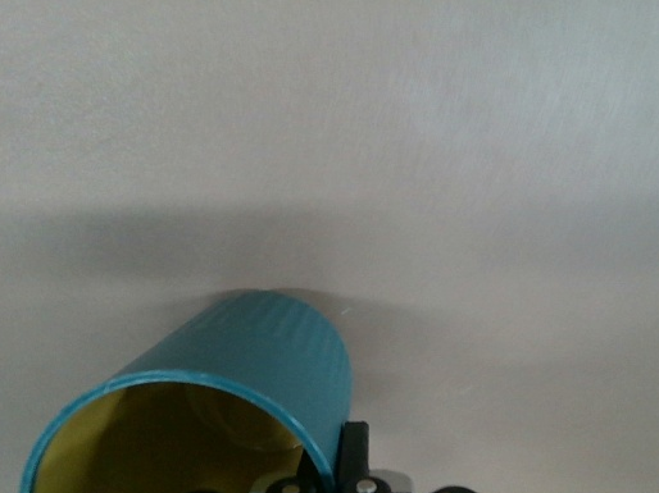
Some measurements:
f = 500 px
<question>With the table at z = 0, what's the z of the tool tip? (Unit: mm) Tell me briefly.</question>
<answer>The drop is 68 mm.</answer>
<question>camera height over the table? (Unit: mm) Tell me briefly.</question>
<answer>It's 215 mm up.</answer>
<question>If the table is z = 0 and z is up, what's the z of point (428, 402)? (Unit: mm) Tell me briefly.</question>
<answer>It's 0 mm up.</answer>
